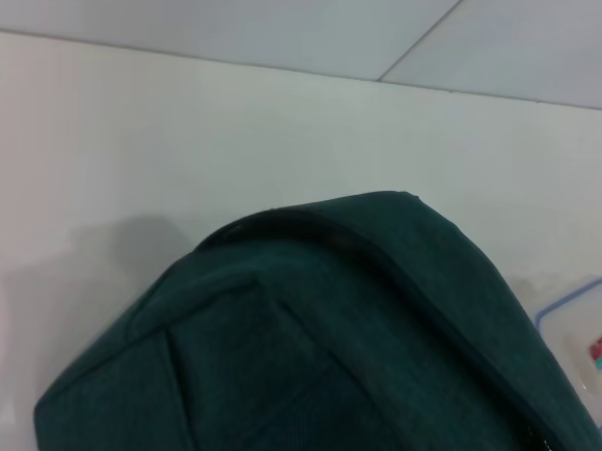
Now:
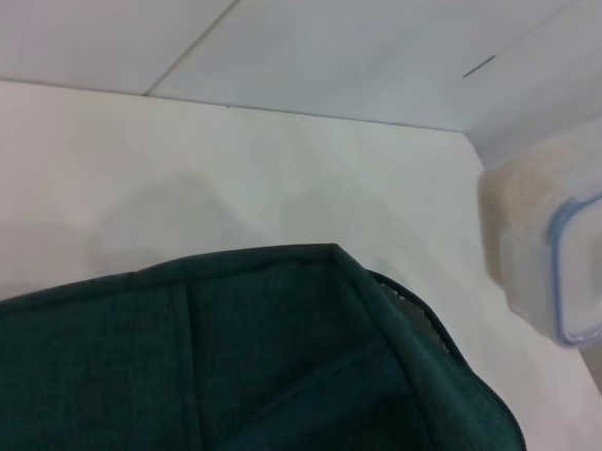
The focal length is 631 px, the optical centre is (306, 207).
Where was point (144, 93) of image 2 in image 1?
[378, 79]
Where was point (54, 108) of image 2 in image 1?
[303, 92]
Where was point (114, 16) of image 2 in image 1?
[364, 4]
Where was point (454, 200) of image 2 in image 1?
out of view
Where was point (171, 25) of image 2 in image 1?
[413, 11]
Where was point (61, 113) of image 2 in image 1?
[309, 96]
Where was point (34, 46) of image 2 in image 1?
[294, 35]
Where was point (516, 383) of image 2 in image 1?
out of view
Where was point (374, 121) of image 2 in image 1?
[600, 109]
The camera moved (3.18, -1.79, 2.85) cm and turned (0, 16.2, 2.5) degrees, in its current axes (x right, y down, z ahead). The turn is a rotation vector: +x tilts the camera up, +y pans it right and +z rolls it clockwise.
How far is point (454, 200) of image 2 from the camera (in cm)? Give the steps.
Match in image 1: out of view, so can't triangulate
Depth ≈ 83.3 cm
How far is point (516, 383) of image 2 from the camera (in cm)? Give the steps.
Match in image 1: out of view, so can't triangulate
Depth ≈ 73.1 cm
